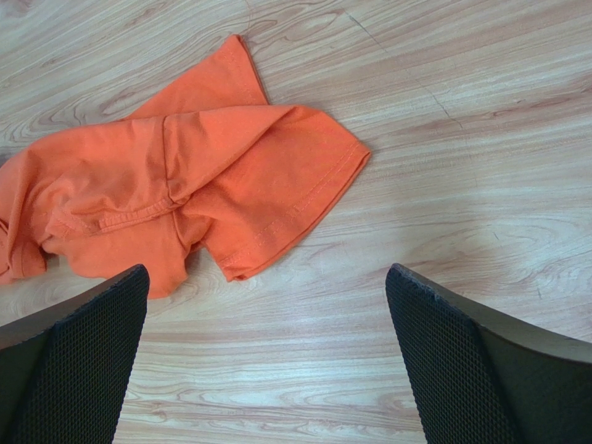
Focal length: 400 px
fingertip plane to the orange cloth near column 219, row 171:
5.8 in
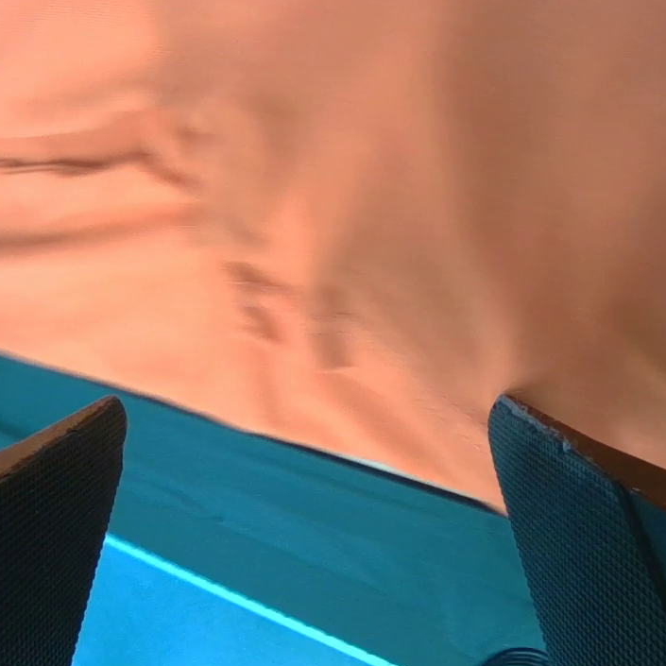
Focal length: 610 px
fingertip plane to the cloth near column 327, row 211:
1.9 in
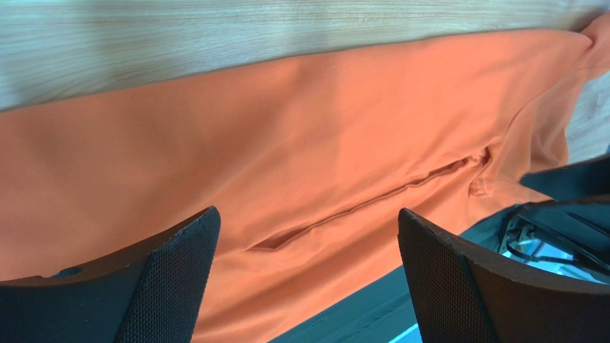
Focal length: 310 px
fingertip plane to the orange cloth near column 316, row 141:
2.6 in
